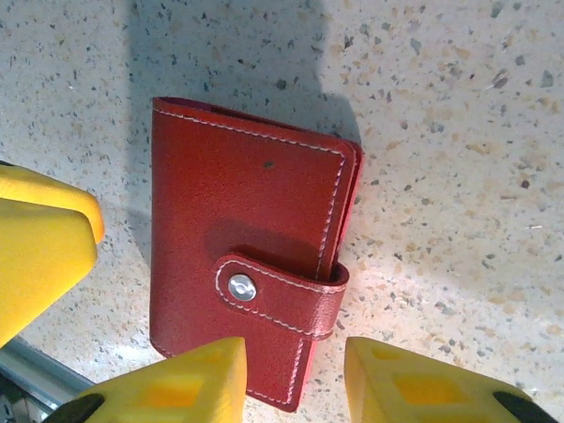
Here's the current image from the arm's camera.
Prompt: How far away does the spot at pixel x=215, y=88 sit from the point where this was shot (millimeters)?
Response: Somewhere near 133 millimeters.

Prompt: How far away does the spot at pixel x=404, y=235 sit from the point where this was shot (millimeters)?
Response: Somewhere near 114 millimeters.

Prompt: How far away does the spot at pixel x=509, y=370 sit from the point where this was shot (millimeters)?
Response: Somewhere near 109 millimeters.

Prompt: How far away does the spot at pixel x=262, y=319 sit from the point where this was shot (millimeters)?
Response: Somewhere near 122 millimeters.

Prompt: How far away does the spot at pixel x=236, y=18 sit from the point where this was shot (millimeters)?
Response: Somewhere near 121 millimeters.

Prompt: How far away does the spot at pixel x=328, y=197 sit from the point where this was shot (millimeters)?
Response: Somewhere near 104 millimeters.

